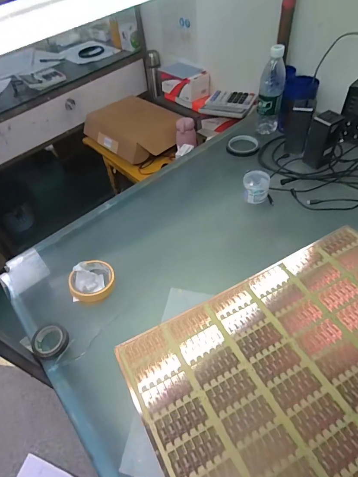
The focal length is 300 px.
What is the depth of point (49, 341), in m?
0.557
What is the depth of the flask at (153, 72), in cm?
139.1
